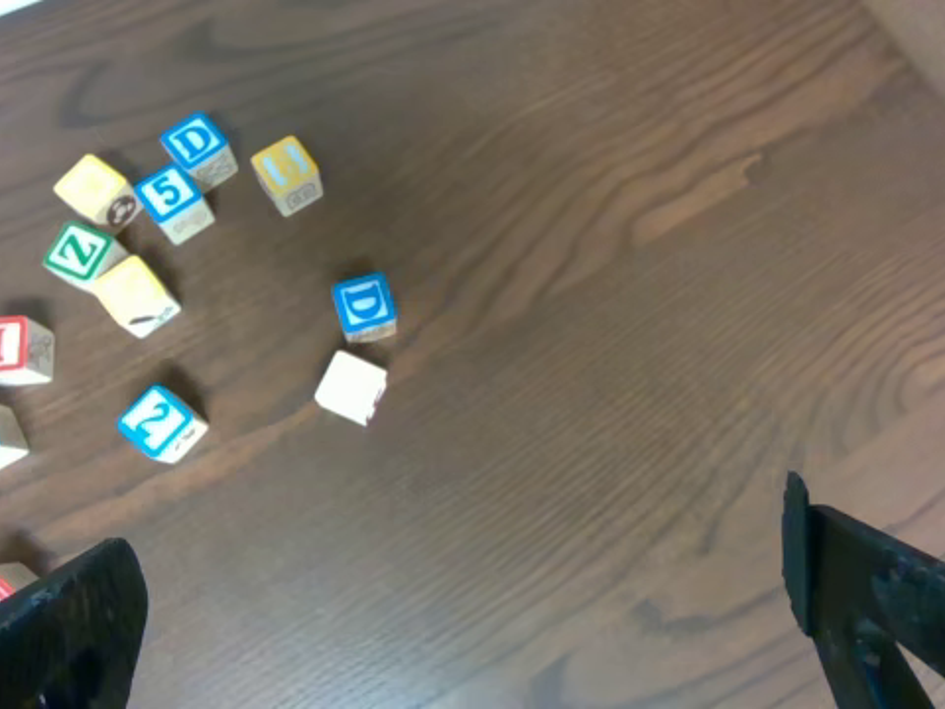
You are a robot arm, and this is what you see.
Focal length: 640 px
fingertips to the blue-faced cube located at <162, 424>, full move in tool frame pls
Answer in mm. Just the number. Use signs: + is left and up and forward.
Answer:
(+157, -107, +223)
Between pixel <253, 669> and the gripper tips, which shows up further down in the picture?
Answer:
Pixel <253, 669>.
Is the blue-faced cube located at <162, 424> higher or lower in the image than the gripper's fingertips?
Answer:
Higher.
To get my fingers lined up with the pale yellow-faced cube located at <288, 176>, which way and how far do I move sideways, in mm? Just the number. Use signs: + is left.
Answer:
+102
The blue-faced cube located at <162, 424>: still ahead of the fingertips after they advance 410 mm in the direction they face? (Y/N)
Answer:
N.
